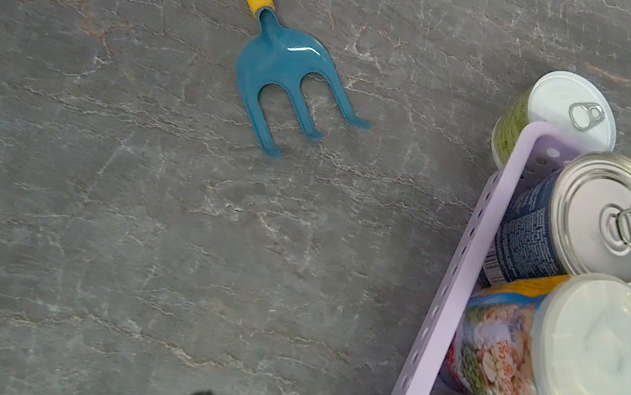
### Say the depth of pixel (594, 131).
~275 millimetres

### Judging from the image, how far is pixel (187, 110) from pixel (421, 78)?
~180 millimetres

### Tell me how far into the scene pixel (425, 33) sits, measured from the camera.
~354 millimetres

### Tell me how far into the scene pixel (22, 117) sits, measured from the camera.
~316 millimetres

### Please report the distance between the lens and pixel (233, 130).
~322 millimetres

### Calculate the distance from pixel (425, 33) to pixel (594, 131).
~162 millimetres

